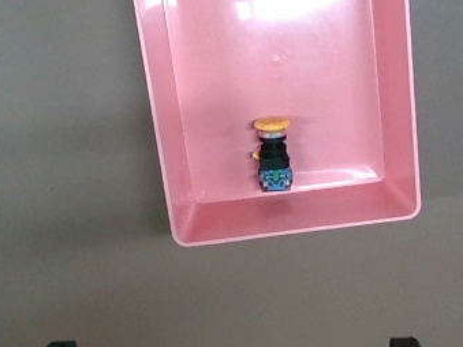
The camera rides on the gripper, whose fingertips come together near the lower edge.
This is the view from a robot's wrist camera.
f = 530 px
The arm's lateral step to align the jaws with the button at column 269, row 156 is 15 mm to the right.
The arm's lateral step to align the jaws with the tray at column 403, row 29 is 137 mm to the right.
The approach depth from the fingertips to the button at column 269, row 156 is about 404 mm.
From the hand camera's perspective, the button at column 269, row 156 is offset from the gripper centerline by 10 mm up.
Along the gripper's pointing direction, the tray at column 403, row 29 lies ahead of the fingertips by 336 mm.
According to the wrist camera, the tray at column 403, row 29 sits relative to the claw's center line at 136 mm up.
